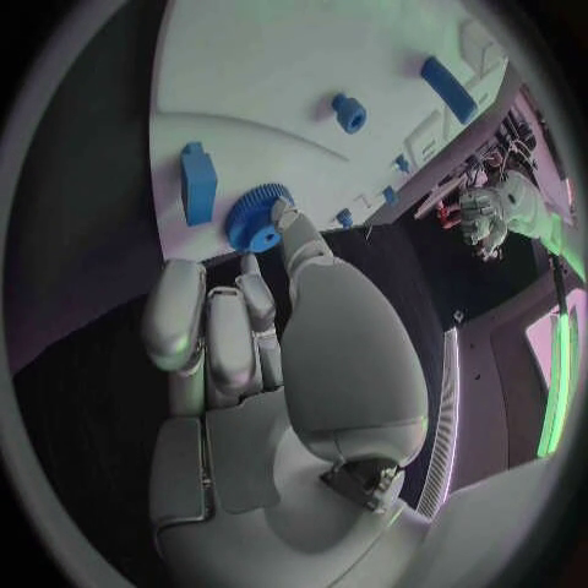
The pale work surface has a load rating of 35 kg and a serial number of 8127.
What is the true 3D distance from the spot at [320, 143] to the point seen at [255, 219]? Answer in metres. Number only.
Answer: 0.059
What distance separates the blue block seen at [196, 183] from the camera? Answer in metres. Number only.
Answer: 0.049
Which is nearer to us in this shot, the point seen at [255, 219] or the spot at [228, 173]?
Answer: spot at [228, 173]
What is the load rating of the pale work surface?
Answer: The pale work surface has a load rating of 35 kg.
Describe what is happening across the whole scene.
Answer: A grey robotic hand reaches toward the edge of a pale work surface with several blue parts on it. Another robotic hand is visible at the right, near a dark area with cluttered items. The view is round with dark edges, as if seen through a wide-angle lens.
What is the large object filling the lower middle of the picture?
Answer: It is a grey robotic hand.
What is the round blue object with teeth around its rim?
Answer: It is a blue toothed gear.
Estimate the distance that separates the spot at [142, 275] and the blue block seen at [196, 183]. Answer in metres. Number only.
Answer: 0.107
